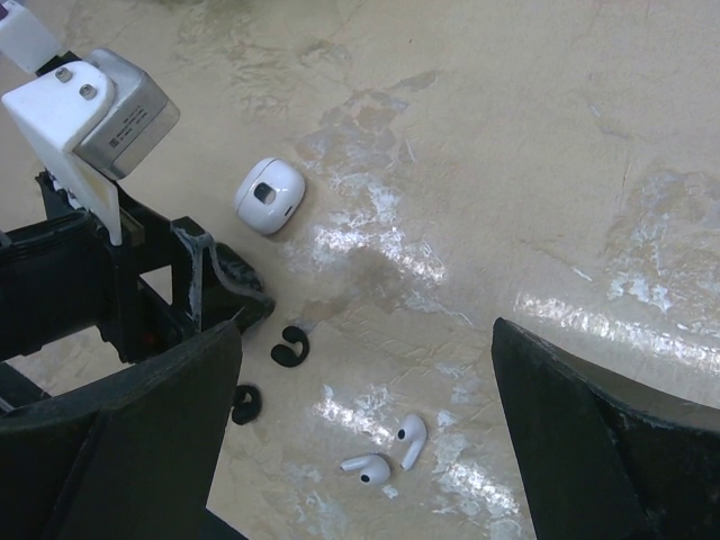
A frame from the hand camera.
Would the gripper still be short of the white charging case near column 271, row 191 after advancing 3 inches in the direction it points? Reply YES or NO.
YES
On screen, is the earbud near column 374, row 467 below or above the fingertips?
below
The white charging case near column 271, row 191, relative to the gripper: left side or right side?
left
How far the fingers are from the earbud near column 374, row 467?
0.139 meters
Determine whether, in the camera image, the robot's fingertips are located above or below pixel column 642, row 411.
above
